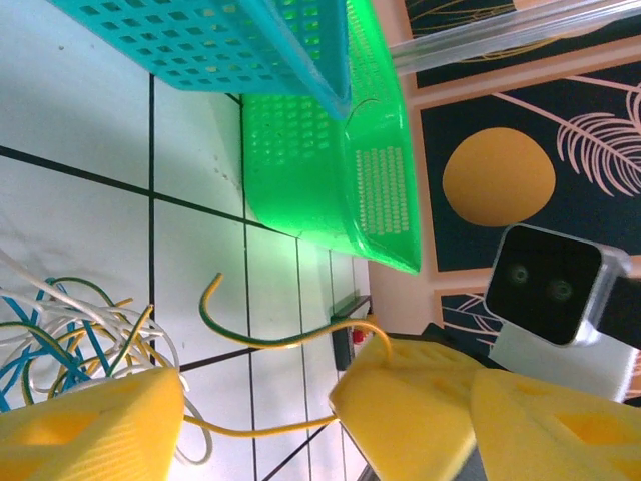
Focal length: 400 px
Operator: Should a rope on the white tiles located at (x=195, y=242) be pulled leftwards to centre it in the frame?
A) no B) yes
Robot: A
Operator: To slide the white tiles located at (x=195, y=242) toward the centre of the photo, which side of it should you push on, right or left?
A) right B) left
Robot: B
